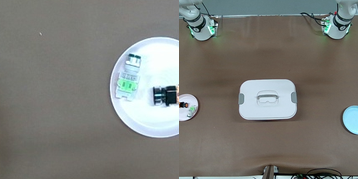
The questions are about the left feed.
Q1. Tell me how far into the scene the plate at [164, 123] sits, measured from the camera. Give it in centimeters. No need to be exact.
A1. 60

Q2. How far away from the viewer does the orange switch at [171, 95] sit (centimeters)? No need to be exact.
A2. 58

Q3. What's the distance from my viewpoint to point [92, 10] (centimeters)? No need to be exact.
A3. 62

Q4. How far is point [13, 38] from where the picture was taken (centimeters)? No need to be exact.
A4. 66

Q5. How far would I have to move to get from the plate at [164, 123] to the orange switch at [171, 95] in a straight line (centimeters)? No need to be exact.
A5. 6

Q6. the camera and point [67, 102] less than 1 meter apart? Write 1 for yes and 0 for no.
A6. 1

